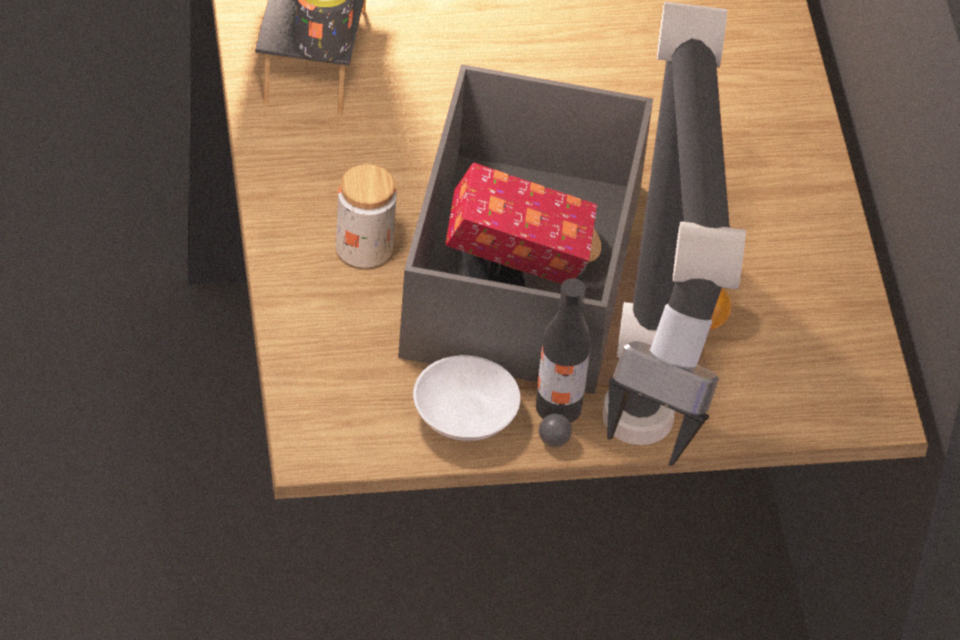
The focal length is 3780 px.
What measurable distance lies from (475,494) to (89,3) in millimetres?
1250

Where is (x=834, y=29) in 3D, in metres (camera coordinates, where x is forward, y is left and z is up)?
(5.340, -0.501, 0.410)

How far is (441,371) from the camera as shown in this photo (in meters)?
4.852

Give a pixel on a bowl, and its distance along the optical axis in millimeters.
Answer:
[466,397], 4855 millimeters

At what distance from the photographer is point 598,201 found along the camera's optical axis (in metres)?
5.103

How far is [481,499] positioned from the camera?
5877 mm

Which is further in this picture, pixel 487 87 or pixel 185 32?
pixel 185 32

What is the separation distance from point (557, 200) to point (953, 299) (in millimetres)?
518

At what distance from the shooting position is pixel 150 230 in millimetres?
6206

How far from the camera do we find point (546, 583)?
18.950 feet

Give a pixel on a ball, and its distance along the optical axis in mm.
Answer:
[555,430], 4787 mm

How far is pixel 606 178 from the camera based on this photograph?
16.801 feet

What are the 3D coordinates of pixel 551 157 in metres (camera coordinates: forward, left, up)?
(5.111, -0.097, 0.220)

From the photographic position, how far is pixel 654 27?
533.7cm

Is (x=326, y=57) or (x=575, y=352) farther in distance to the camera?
(x=326, y=57)

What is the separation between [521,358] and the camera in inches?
191.18

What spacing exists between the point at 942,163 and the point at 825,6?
2.111 feet

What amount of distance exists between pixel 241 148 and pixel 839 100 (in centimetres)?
85.9

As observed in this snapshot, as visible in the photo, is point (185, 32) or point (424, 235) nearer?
point (424, 235)
